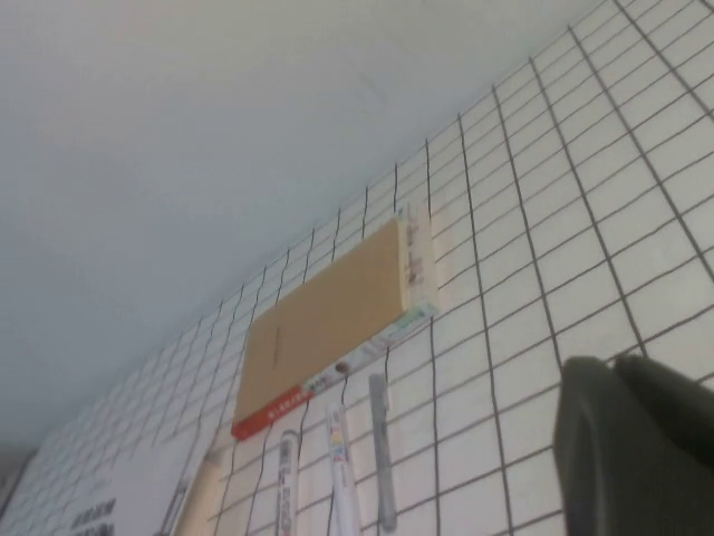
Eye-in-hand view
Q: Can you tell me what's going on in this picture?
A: A tilted view shows a tan-topped flat object and a few slender pen-like items lying on a white gridded surface, with a blurry dark shape at the lower right.
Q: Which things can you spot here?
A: A tan flat item, three slender pen-like items, a white item with dark print, and a dark gripper part
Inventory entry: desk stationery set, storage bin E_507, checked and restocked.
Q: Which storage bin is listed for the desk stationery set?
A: E_507
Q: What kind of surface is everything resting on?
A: Everything is resting on a white surface marked with a grid of dark lines.
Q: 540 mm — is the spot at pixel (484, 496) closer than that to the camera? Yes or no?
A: Yes
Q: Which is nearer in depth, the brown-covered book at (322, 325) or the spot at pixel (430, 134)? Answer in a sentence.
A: The brown-covered book at (322, 325) is closest.
